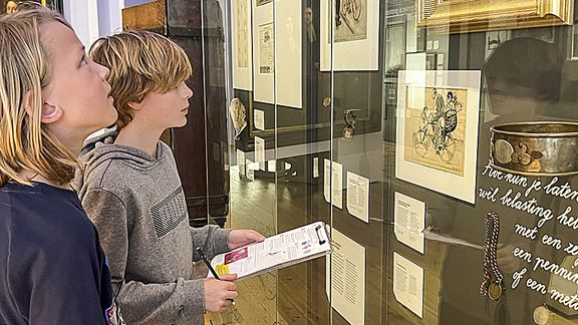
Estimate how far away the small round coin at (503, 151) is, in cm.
131.7
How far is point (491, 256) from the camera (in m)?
1.529
